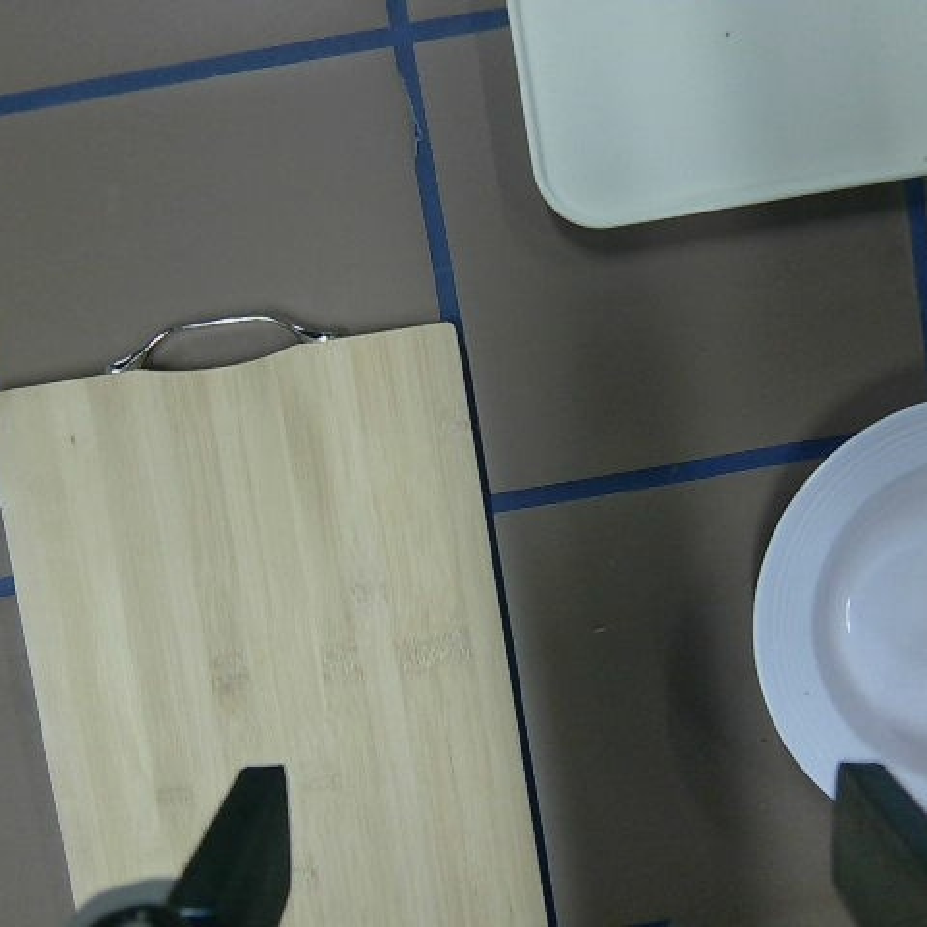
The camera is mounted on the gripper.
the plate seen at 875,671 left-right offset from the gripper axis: 19.0 cm to the right.
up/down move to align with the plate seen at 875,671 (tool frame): 8.0 cm down.
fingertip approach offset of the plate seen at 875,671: 29.5 cm.
